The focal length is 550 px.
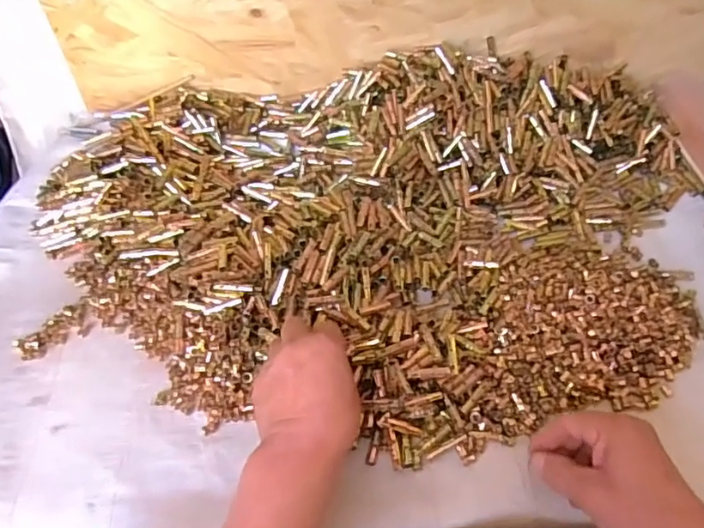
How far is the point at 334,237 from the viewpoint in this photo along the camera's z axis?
0.603m

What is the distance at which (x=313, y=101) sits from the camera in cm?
77.1

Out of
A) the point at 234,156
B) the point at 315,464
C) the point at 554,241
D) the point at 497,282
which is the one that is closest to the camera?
the point at 315,464

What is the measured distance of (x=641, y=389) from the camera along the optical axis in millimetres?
510

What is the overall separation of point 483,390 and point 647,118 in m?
0.485

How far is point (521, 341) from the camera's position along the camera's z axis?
53.6 cm

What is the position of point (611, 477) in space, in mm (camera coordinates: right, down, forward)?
(184, 151, 378)

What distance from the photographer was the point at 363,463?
1.557 feet

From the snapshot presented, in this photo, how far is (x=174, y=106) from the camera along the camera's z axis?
0.761m

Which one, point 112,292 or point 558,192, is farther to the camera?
point 558,192

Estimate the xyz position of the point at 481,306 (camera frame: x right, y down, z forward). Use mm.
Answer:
(139, 45, 576)

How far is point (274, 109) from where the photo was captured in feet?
2.534

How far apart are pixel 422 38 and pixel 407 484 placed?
1.855ft

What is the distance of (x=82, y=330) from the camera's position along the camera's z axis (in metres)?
0.591

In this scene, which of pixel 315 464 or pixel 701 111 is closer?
pixel 315 464

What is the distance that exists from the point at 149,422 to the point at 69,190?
325 millimetres

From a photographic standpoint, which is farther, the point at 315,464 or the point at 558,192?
the point at 558,192

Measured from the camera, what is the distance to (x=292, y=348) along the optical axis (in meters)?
0.434

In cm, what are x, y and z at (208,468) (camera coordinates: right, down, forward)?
(-12.5, 17.9, 49.2)

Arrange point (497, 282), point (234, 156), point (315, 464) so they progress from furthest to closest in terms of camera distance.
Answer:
1. point (234, 156)
2. point (497, 282)
3. point (315, 464)

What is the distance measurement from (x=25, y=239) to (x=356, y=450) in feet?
1.572

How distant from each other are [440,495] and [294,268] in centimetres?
26.1

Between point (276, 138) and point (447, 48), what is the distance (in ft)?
0.869
